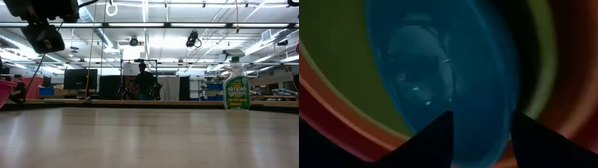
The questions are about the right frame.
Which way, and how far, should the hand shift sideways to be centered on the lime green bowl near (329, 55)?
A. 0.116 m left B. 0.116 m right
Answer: A
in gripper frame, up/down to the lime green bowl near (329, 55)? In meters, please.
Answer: 0.018 m up
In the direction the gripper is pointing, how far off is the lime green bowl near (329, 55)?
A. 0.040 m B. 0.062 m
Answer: B
